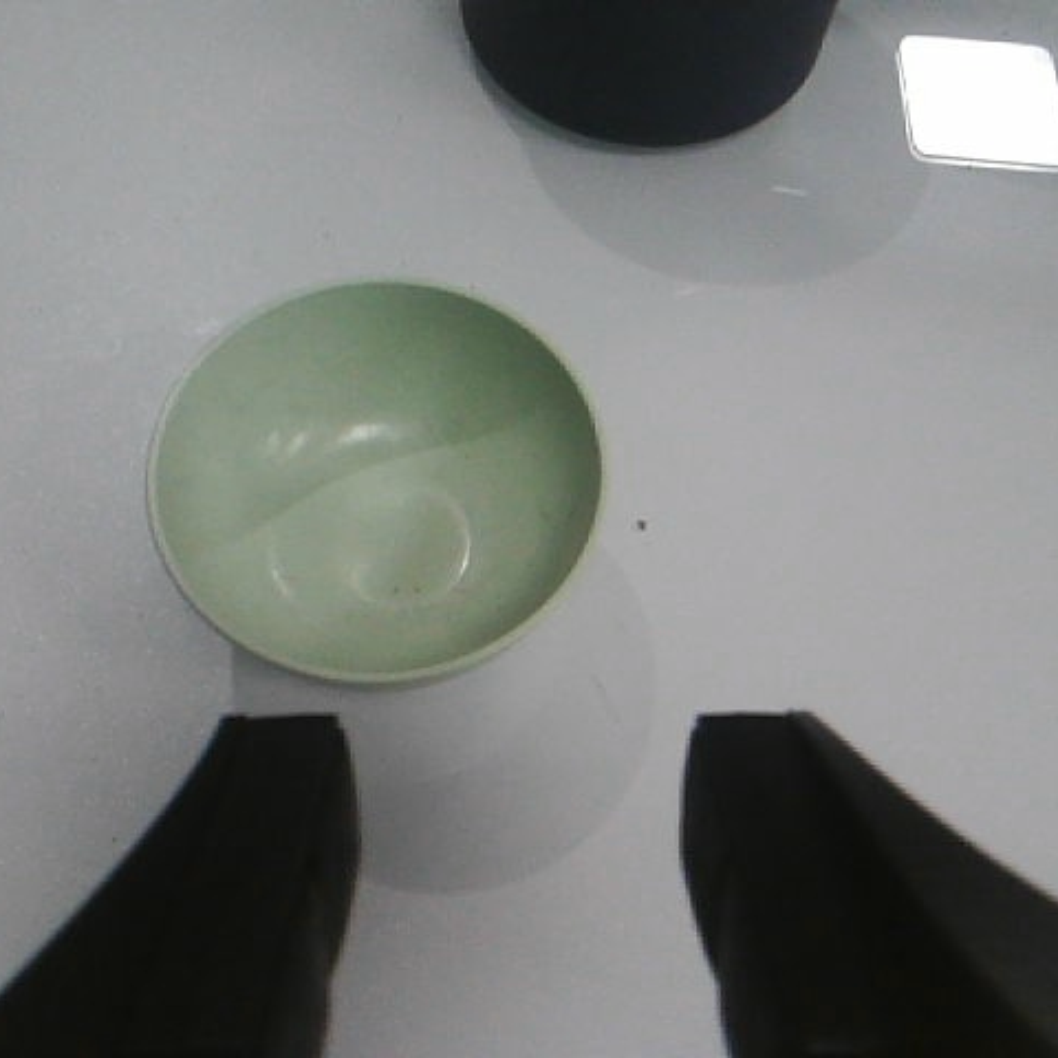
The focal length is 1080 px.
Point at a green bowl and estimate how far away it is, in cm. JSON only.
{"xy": [375, 472], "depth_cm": 39.1}
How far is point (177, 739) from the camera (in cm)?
34.0
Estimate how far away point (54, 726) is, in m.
0.340
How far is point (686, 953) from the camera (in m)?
0.319
